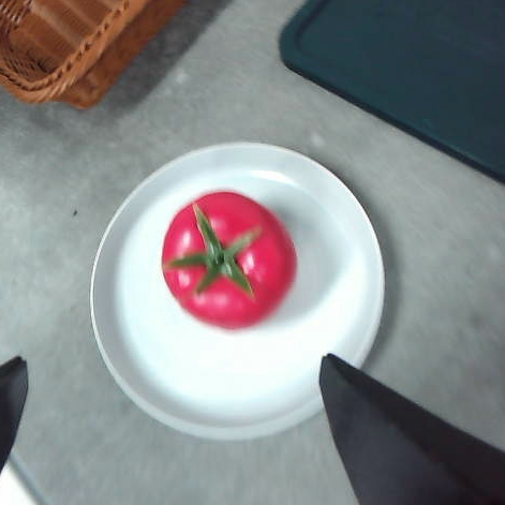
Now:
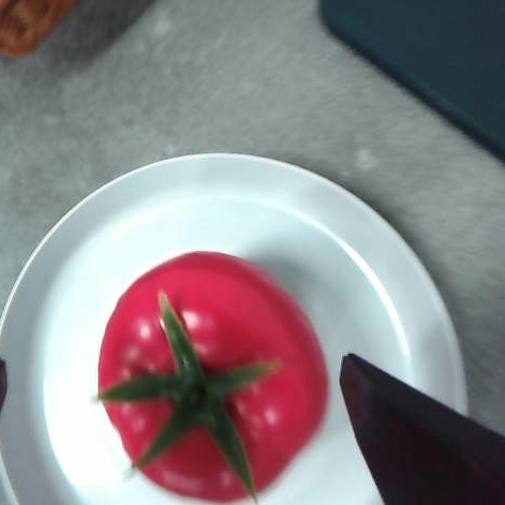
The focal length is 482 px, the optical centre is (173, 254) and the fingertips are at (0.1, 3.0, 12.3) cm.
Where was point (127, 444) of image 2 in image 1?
[180, 297]
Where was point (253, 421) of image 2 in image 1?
[252, 269]
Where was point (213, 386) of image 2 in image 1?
[228, 253]
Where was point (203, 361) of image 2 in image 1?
[221, 242]
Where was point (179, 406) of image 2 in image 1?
[209, 267]
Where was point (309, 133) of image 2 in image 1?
[281, 129]
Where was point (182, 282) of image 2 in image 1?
[208, 202]
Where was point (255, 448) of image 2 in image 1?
[254, 285]
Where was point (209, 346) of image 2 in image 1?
[225, 233]
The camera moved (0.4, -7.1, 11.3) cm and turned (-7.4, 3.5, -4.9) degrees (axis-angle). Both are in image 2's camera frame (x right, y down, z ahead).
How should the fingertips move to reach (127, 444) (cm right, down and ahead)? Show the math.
Match in image 1: (180, 297)
Lens distortion: small
Corrected for the turn = (180, 297) rotated by (7.4, -3.5, 4.9) degrees = (150, 234)
Shift in y = 234 - 444 = -210 px
Pixels from centre = 234 - 254 = -20 px
Depth = (focal length * move down - pixels from centre * move ahead) / shift = (482 * (-7.1) - (-20) * 11.3) / (-210) = (-3422.2 - (-226)) / (-210) = -3196.2 / (-210) = 15.2 cm
Right of the camera = (x - centre x) * depth / focal length = (127 - 173) * 15.2 / 482 = -1.5 cm
Down from the camera = (y - centre y) * depth / focal length = (444 - 254) * 15.2 / 482 = 6.0 cm
From the fingertips = (right, down, depth) - fingertips = (-1.5, 6.0, 15.2) - (0.1, 3.0, 12.3) = (-1.6, 3.0, 2.9) cm
Between the fingers? no
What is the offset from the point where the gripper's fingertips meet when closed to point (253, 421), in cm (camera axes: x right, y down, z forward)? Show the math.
Match in image 1: (252, 269)
Lens distortion: small
Corrected for the turn = (252, 269) rotated by (7.4, -3.5, 4.9) degrees = (223, 212)
Shift in y = 212 - 421 = -209 px
Pixels from centre = 212 - 254 = -42 px
Depth = (focal length * move down - pixels from centre * move ahead) / shift = (482 * (-7.1) - (-42) * 11.3) / (-209) = (-3422.2 - (-474.6)) / (-209) = -2947.6 / (-209) = 14.1 cm
Right of the camera = (x - centre x) * depth / focal length = (253 - 173) * 14.1 / 482 = 2.3 cm
Down from the camera = (y - centre y) * depth / focal length = (421 - 254) * 14.1 / 482 = 4.9 cm
From the fingertips = (right, down, depth) - fingertips = (2.3, 4.9, 14.1) - (0.1, 3.0, 12.3) = (2.2, 1.9, 1.8) cm
Between the fingers? no
